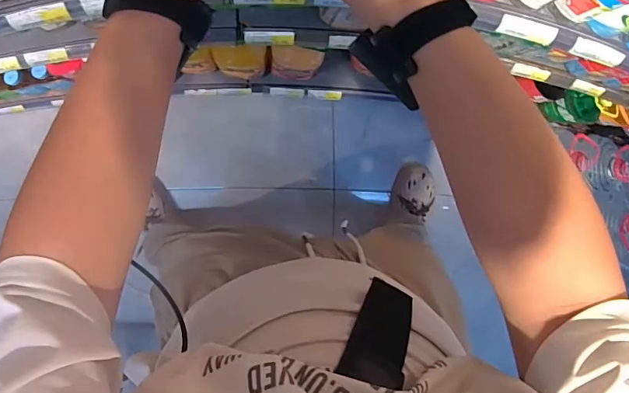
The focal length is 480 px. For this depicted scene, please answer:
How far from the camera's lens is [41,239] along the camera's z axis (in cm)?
26.0

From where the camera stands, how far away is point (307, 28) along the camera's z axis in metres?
0.790

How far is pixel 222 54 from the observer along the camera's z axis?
3.198 feet

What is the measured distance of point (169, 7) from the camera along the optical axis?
310 mm

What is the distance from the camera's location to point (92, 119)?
28.2 centimetres

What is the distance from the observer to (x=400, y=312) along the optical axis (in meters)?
0.373

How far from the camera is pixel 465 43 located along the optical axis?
279mm

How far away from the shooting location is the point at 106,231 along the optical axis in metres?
0.282
